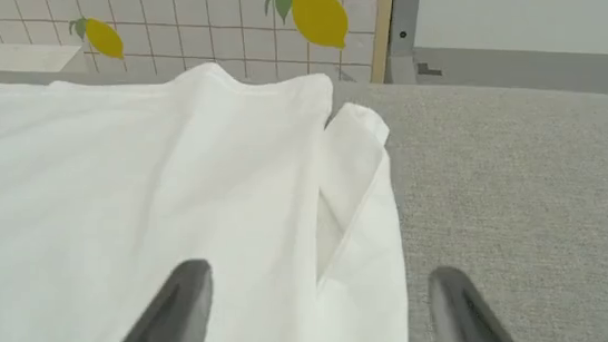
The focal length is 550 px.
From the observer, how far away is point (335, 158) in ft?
0.779

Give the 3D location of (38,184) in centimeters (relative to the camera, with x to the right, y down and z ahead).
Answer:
(-11.9, 0.6, 24.3)

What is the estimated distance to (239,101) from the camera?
0.311 m

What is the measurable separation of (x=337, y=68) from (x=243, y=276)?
0.686 meters

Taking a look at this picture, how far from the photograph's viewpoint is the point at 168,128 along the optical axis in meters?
0.283

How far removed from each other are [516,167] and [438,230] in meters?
0.067

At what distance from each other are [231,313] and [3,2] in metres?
0.850

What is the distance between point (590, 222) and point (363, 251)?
110 mm

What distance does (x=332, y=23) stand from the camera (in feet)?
2.680

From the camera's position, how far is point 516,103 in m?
0.325

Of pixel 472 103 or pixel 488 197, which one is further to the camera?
pixel 472 103

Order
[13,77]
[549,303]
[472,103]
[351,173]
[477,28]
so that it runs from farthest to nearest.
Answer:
[477,28] → [13,77] → [472,103] → [351,173] → [549,303]

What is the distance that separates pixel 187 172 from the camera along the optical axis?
25.2cm

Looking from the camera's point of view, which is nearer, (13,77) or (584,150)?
(584,150)

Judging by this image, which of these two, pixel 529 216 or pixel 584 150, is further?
pixel 584 150

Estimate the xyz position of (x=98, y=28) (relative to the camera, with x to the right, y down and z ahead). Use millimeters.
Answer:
(-316, -217, 858)

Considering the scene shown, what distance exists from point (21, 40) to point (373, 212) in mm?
861

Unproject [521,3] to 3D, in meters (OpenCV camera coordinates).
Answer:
(0.362, -0.276, 0.942)

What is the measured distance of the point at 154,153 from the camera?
0.265 metres

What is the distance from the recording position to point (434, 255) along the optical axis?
21.3 cm

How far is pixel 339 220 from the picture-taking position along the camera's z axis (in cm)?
20.9

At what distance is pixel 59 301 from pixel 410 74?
0.830 metres

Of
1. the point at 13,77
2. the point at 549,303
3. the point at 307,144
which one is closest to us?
the point at 549,303
